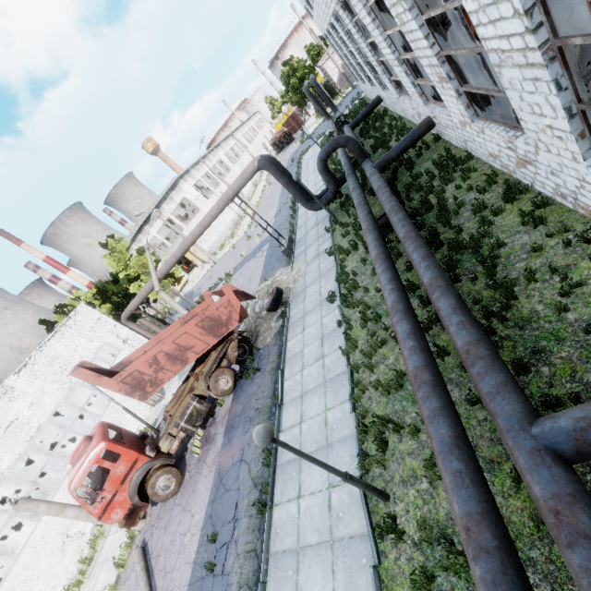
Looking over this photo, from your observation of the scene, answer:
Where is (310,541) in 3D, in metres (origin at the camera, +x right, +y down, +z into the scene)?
(0.34, 5.50, 6.61)

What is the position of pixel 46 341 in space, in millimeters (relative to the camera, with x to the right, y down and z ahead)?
(-15554, 2857, 18469)

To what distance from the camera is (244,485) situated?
9297mm

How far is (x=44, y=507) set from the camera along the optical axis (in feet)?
34.6

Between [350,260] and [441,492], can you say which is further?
[350,260]

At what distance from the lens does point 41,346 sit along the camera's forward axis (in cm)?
1809

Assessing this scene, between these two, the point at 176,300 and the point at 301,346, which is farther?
the point at 176,300

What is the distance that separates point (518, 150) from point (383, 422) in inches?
288

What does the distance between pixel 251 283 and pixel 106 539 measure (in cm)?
1566

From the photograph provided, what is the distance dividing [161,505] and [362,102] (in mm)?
34958

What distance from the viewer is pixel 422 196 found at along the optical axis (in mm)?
10953

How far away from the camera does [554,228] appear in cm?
656

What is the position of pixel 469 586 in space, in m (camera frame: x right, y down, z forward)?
(2.59, 4.33, 4.39)

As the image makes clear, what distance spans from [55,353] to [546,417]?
23.5m

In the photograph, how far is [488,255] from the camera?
25.3 feet

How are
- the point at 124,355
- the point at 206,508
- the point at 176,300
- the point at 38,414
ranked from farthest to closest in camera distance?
the point at 176,300, the point at 124,355, the point at 38,414, the point at 206,508

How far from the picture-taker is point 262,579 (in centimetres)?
676

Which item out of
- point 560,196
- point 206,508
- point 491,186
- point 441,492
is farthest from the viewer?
point 206,508

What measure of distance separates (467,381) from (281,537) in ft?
19.0

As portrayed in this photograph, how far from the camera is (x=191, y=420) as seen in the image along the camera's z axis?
12.2 meters

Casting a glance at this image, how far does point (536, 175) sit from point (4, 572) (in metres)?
30.4

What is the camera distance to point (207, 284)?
3406 centimetres

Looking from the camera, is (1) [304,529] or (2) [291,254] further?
(2) [291,254]
